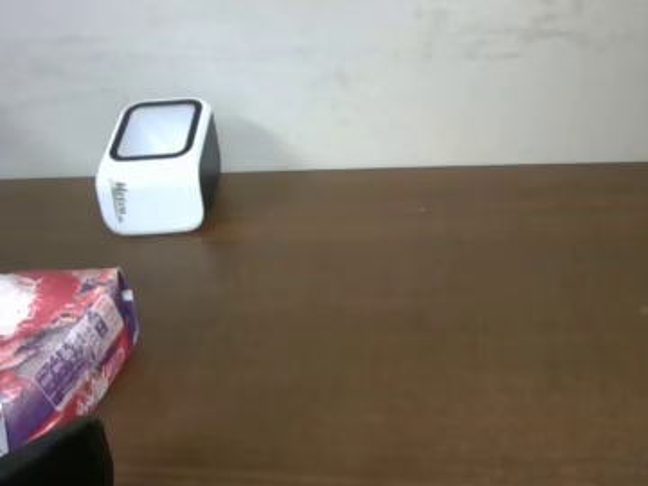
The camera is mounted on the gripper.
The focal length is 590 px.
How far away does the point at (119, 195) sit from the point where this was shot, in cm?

52.9

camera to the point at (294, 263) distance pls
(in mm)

478

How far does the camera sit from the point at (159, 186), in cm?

52.2

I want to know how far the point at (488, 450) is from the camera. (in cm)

29.3

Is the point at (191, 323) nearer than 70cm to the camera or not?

yes

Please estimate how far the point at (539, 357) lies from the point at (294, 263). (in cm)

21.0

